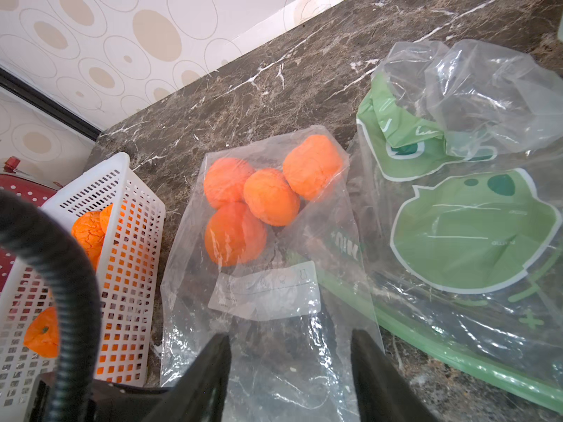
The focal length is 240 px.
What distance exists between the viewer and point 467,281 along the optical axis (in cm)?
17.7

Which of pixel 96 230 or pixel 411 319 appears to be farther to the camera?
pixel 96 230

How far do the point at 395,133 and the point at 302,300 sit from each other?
19.5 cm

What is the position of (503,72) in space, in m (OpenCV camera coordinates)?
(0.181, -0.106, 0.185)

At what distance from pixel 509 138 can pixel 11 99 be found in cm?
106.7

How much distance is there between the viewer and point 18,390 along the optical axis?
36.0 centimetres

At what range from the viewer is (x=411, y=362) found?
200 millimetres

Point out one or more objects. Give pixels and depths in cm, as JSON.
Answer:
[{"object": "white basket", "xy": [124, 171], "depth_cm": 35.6}]

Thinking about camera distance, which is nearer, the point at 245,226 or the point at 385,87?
the point at 385,87

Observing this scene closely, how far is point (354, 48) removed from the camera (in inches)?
14.88

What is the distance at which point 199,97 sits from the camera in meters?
0.561

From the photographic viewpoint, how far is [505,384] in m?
0.159

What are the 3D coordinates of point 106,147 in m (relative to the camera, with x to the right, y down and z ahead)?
(-0.508, -0.172, 0.706)

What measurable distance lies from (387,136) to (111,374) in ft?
1.293

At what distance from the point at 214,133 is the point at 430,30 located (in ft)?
1.262

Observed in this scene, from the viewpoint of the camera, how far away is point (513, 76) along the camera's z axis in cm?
18.0

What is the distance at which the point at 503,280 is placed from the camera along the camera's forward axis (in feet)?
0.543

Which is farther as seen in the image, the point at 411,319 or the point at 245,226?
the point at 245,226
